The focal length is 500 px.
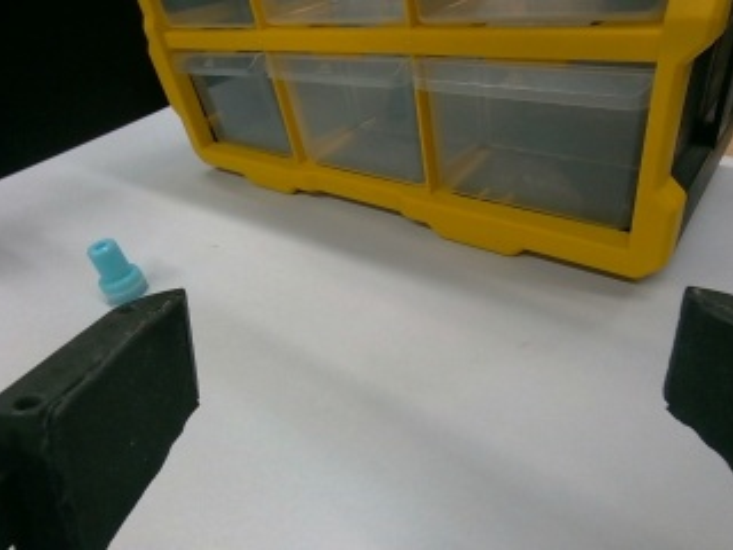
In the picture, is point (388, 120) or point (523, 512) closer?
point (523, 512)

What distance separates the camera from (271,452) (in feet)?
0.678

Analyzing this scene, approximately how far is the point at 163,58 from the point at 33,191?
22.2 centimetres

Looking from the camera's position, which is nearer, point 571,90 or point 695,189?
point 571,90

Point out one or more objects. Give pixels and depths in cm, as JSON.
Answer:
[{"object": "light-blue plug", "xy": [115, 271], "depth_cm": 30.8}, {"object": "organiser", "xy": [450, 113], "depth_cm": 26.5}]

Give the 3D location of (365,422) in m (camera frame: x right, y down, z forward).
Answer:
(0.000, 0.062, 0.210)

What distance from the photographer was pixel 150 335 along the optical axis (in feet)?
0.230

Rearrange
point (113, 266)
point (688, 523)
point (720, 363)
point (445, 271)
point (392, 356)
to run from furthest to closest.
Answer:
point (113, 266) > point (445, 271) > point (392, 356) > point (688, 523) > point (720, 363)

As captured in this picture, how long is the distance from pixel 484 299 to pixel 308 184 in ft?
0.570

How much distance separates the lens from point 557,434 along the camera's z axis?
0.616 feet

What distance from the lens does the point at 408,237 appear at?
0.314 metres

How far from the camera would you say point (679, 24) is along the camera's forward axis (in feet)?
0.563

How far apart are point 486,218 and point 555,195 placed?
0.125 feet

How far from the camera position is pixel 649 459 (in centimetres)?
17.3

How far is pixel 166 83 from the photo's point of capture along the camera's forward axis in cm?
42.1

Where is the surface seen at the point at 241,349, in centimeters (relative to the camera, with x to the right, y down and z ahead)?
(-6.5, 3.9, 26.1)

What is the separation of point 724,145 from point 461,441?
0.243 meters

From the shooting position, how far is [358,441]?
20.3cm
